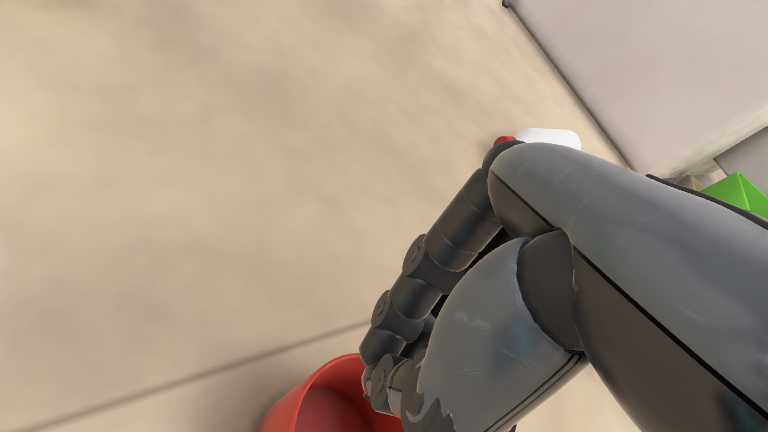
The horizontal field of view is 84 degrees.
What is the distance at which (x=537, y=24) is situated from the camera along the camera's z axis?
1012 mm

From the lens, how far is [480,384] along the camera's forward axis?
9.1 centimetres

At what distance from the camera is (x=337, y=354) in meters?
0.329

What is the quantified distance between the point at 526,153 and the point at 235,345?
0.251 m

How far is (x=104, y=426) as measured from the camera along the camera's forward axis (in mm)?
235

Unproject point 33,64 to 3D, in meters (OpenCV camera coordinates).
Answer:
(-0.269, -0.116, 0.327)

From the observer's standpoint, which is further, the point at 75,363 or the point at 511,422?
the point at 75,363

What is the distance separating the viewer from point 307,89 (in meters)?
0.483

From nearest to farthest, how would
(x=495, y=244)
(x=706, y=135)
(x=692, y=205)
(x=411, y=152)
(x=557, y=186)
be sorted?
(x=692, y=205) → (x=557, y=186) → (x=495, y=244) → (x=411, y=152) → (x=706, y=135)

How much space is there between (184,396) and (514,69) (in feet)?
2.681

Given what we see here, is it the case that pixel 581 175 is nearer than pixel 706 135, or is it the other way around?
pixel 581 175

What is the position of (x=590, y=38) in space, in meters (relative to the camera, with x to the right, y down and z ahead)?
(0.447, -0.384, 0.923)

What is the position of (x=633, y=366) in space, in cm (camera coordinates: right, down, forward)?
(3.6, 2.2, 6.1)

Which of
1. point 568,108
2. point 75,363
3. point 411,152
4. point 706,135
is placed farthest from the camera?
point 568,108

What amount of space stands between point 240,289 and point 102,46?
24.9cm

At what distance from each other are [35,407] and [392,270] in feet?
0.876

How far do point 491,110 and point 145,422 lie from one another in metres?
0.626

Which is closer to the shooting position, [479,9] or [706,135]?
[706,135]

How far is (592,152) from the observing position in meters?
0.836

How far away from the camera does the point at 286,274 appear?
34.3 centimetres

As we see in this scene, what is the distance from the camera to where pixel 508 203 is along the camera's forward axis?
0.108 metres

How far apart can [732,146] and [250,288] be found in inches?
43.21

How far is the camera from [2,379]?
0.224 meters
